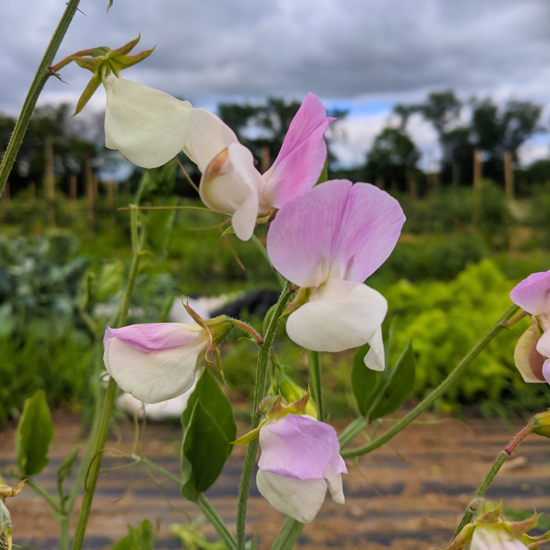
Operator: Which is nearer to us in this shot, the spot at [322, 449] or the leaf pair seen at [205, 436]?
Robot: the spot at [322, 449]
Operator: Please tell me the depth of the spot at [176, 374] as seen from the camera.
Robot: about 5.3 inches
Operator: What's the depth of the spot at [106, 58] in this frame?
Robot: about 5.6 inches
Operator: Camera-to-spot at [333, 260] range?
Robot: about 5.3 inches
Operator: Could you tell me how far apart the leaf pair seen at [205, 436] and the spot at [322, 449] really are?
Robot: about 1.7 inches
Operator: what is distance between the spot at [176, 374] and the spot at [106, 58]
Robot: about 2.4 inches
